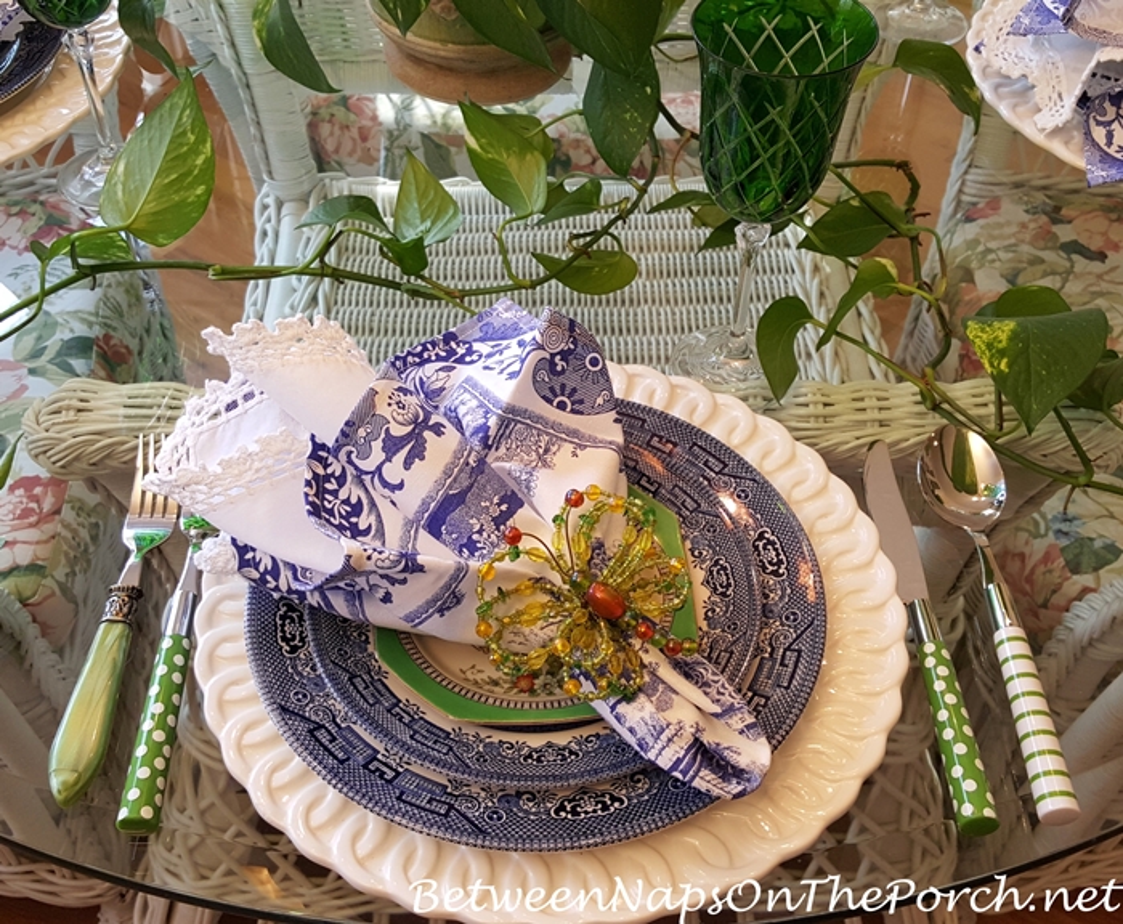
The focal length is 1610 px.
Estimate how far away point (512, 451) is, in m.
0.72
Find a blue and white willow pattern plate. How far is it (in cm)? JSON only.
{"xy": [559, 804], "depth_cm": 67.8}
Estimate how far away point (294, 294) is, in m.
1.03
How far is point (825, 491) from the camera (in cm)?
79.9
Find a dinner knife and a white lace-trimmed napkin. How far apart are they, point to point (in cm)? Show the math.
Dinner knife: at (929, 650), depth ≈ 76.9 cm
White lace-trimmed napkin: at (432, 493), depth ≈ 70.5 cm
Offset in the image plane ≈ 24.5 cm
Depth offset = 76.9 - 70.5 = 6.4 cm
Straight-line distance = √(offset in the image plane² + depth offset²) = √(24.5² + 6.4²) = 25.3 cm
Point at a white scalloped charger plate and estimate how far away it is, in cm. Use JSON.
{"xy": [666, 852], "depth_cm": 68.6}
